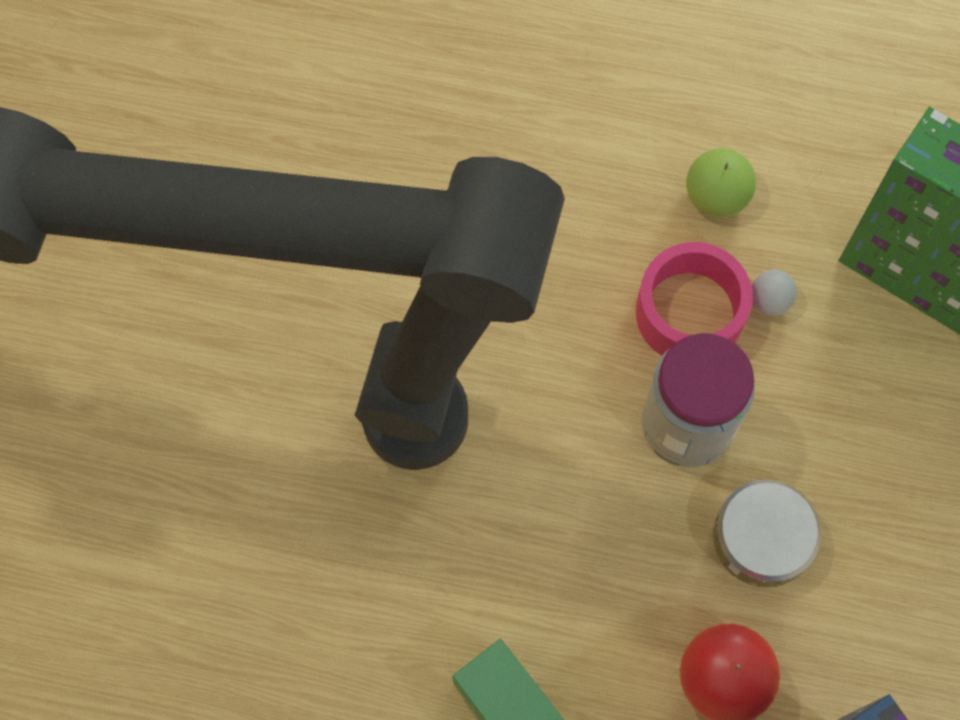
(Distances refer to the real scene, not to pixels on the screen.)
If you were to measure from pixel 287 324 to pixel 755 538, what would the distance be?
44.4cm

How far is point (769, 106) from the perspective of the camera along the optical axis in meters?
1.409

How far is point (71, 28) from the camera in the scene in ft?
4.737

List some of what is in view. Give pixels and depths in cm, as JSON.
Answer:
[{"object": "can", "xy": [767, 533], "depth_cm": 124.3}]

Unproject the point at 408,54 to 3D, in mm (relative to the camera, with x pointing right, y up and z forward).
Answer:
(-67, 287, 1431)

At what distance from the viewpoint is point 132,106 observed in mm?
1416

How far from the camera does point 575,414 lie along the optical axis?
131.4 centimetres

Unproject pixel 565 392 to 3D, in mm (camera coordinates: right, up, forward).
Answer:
(74, -28, 1321)

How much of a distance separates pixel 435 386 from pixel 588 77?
1.406 feet

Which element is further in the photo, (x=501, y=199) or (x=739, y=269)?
(x=739, y=269)

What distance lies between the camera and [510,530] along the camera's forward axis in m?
1.282

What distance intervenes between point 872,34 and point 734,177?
9.24 inches

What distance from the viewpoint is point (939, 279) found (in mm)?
1276

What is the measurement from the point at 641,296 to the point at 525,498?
19.8 centimetres

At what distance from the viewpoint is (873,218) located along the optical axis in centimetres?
125.8

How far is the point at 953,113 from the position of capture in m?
1.405

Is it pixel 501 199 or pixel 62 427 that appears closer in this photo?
pixel 501 199
